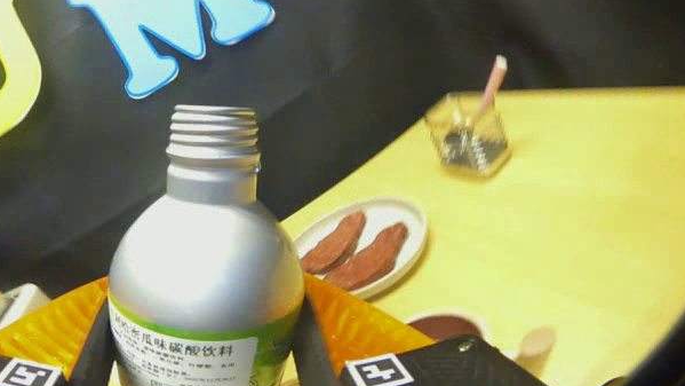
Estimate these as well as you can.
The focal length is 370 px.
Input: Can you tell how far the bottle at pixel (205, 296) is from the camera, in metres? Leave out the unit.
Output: 0.089
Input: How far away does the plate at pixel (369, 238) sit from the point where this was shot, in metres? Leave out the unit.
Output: 0.492
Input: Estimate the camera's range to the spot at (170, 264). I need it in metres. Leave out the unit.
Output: 0.089
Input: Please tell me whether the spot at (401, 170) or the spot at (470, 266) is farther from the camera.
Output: spot at (401, 170)
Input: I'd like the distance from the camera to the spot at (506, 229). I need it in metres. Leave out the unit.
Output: 0.402
